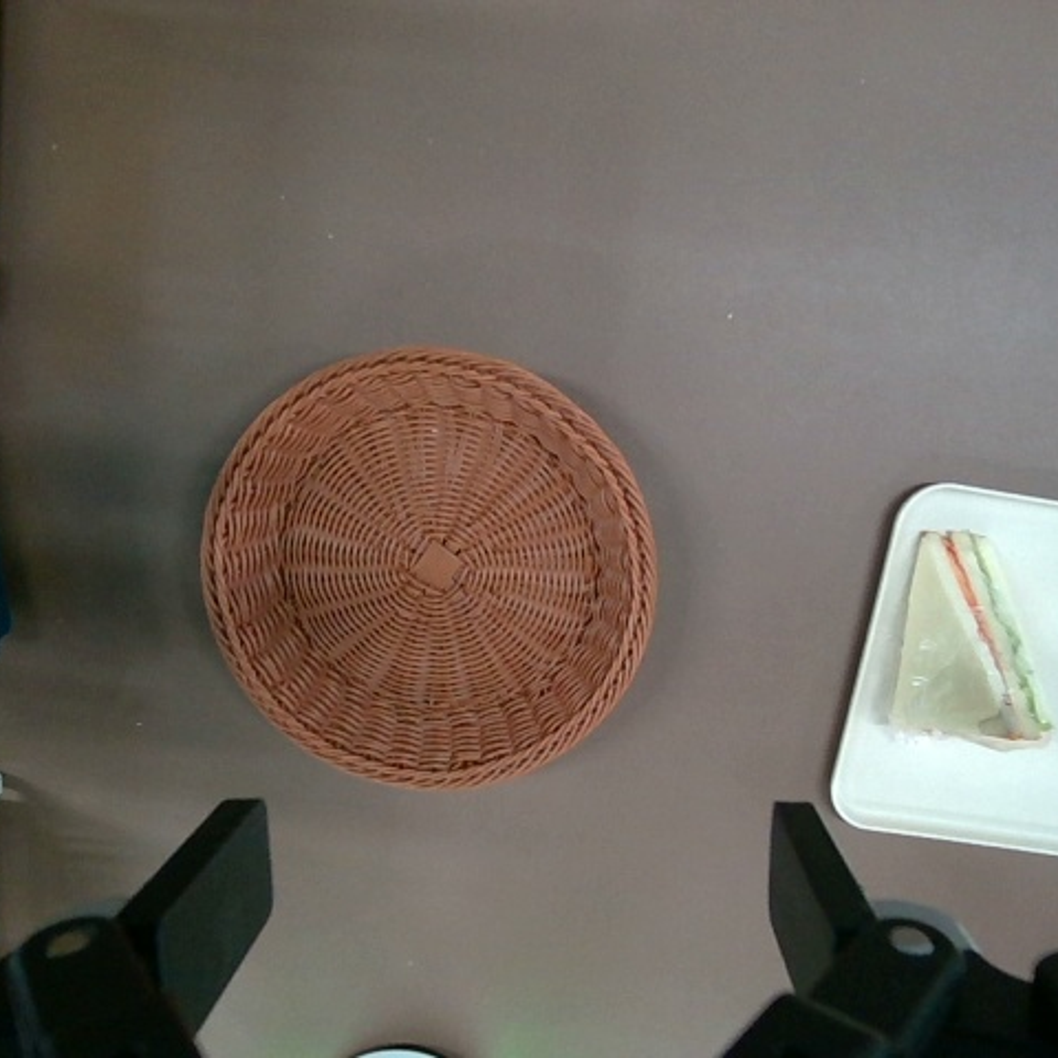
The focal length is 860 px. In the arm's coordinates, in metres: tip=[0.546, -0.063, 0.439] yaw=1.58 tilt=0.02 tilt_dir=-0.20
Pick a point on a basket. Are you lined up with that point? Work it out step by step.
Basket: pixel (430, 560)
Going straight down, the gripper lands at: (570, 501)
Gap right in the picture ≈ -0.097 m
Gap up in the picture ≈ -0.040 m
Picture right, in the arm's axes = (cos(yaw), sin(yaw)) = (cos(1.58), sin(1.58)) = (-0.009, 1.000)
Picture up, in the arm's axes = (-sin(yaw), cos(yaw)) = (-1.000, -0.009)
Move = gap right × picture right + gap up × picture up = -0.097 × (-0.009, 1.000) + (-0.040) × (-1.000, -0.009) = (0.041, -0.097) m
New position = tip + move = (0.546, -0.063) + (0.041, -0.097) = (0.587, -0.160) m
Length of the move = √(0.041² + (-0.097)²) = 0.105 m
Lined up (within 0.02 m)? 0.105 ≥ 0.02, so no
